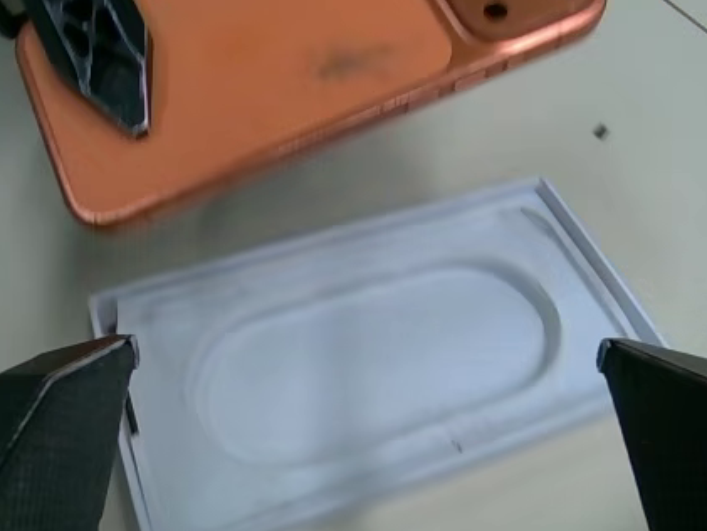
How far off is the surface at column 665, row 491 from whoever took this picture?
0.085 m
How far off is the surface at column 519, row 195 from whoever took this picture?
0.295 m
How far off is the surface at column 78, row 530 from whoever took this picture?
0.074 m
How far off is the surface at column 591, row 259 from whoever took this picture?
0.276 m
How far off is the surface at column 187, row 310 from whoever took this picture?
0.251 m
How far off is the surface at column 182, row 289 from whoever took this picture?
0.256 m
